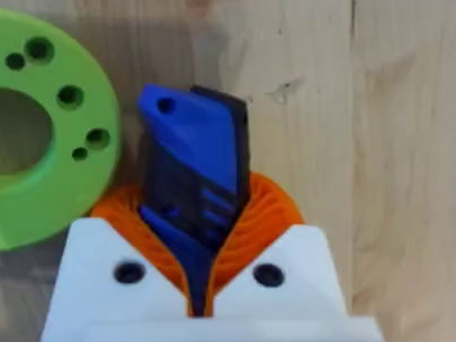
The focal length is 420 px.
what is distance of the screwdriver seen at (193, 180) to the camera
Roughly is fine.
The estimated depth of the screwdriver seen at (193, 180) from the camera is 16 cm.
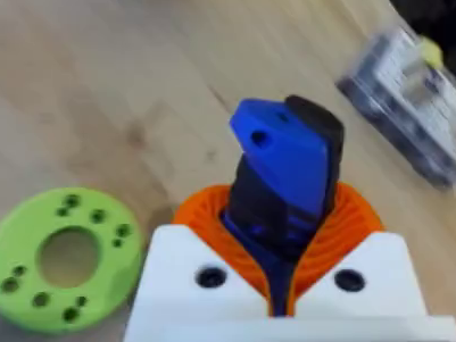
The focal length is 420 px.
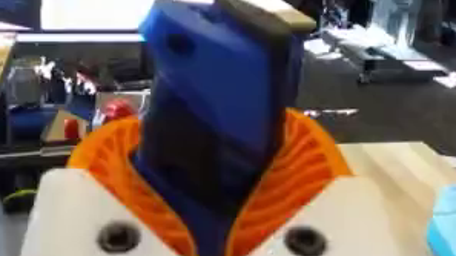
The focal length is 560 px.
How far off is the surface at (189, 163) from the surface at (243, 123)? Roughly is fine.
Measured point to point, the surface at (243, 123) and the surface at (189, 163) are 2 cm apart.
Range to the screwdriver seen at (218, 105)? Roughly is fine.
Seen from the camera, the screwdriver seen at (218, 105) lies at a depth of 16 cm.
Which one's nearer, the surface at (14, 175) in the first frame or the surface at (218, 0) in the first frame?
From the camera's viewpoint, the closer of the surface at (14, 175) in the first frame and the surface at (218, 0) in the first frame is the surface at (14, 175) in the first frame.
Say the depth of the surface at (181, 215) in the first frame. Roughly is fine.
Looking through the camera, the surface at (181, 215) in the first frame is about 17 cm away.
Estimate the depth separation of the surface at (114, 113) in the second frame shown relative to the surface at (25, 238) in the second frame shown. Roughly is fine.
Subtracting the depth of the surface at (25, 238) in the second frame shown from that of the surface at (114, 113) in the second frame shown gives 6 cm.
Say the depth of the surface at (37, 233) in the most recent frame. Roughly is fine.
The z-distance from the camera to the surface at (37, 233) in the most recent frame is 13 cm.
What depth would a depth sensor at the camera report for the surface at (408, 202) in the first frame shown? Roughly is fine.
The camera sees the surface at (408, 202) in the first frame shown at a depth of 28 cm.
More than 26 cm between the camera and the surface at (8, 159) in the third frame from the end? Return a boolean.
False
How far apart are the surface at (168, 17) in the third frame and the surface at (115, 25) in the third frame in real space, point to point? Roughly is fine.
The surface at (168, 17) in the third frame and the surface at (115, 25) in the third frame sit about 196 cm from each other.
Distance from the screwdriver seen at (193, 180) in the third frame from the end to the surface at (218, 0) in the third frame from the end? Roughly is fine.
From the surface at (218, 0) in the third frame from the end to the screwdriver seen at (193, 180) in the third frame from the end it is 8 cm.
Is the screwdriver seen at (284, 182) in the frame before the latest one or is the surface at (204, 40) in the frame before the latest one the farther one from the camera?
Seen from the camera, of the screwdriver seen at (284, 182) in the frame before the latest one and the surface at (204, 40) in the frame before the latest one the further one is the surface at (204, 40) in the frame before the latest one.
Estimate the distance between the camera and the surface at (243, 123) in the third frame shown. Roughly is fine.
In camera coordinates, the surface at (243, 123) in the third frame shown has a depth of 16 cm.
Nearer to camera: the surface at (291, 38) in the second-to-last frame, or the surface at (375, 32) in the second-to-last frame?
From the camera's viewpoint, the closer of the surface at (291, 38) in the second-to-last frame and the surface at (375, 32) in the second-to-last frame is the surface at (291, 38) in the second-to-last frame.
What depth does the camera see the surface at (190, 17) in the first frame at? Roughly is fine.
The camera's distance to the surface at (190, 17) in the first frame comes out to 18 cm.
